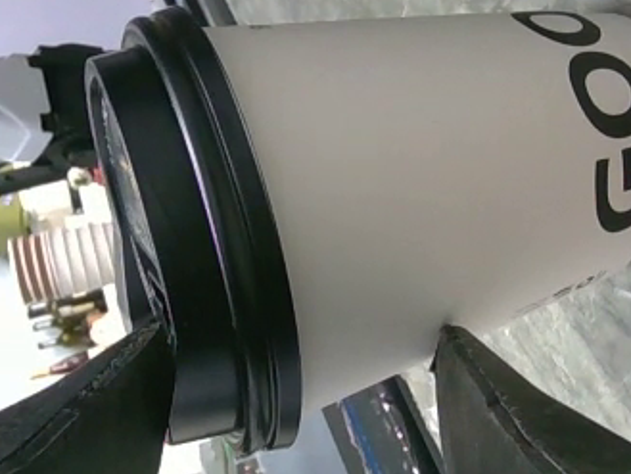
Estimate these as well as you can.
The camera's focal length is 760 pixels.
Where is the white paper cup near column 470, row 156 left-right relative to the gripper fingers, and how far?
right by 3.0 cm
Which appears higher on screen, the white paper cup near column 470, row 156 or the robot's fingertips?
the white paper cup near column 470, row 156
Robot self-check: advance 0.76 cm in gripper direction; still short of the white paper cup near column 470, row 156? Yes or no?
yes
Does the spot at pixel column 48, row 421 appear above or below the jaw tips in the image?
below
